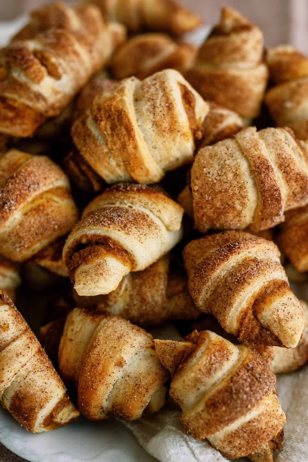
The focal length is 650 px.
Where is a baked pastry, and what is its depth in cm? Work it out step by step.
Pixel: (141, 128)
Edges: (82, 156), (202, 100)
Apparent size = sqrt((202 - 82)^2 + (156 - 100)^2) = 132 px
True size ≈ 5.8 cm
Distance = focal length * true size / apparent size = 650 * 5.8 / 132 = 28.6 cm
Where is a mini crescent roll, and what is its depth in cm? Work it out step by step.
Pixel: (121, 237)
Edges: (70, 276), (168, 198)
Apparent size = sqrt((168 - 70)^2 + (276 - 198)^2) = 125 px
True size ≈ 5.3 cm
Distance = focal length * true size / apparent size = 650 * 5.3 / 125 = 27.6 cm
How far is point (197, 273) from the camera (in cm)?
27.3
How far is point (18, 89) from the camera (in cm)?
30.6
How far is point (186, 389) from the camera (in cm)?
25.0
